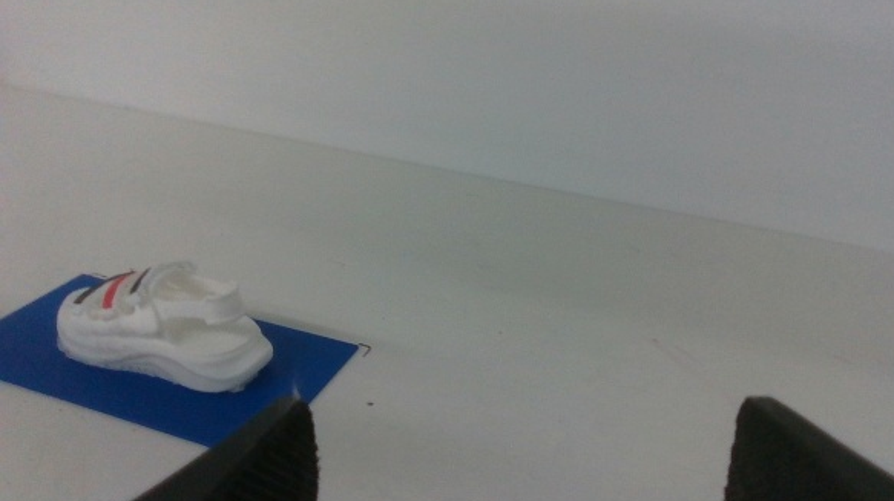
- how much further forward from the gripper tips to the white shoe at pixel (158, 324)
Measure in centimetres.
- Still 22.1 cm.
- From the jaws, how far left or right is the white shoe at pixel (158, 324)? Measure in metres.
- About 0.177 m to the left, I think.
